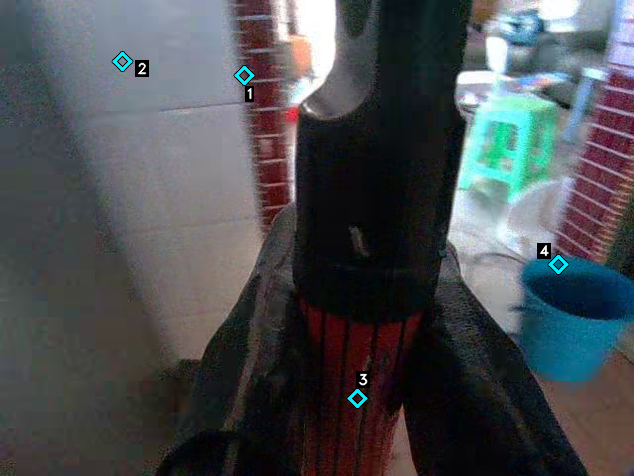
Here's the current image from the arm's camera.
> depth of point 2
60.4 centimeters.
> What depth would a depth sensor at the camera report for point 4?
98.0 centimeters.
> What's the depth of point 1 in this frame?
64.1 centimeters.
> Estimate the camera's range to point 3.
6.9 centimeters.
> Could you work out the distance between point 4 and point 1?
84.6 centimeters.
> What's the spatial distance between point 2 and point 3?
68.2 centimeters.
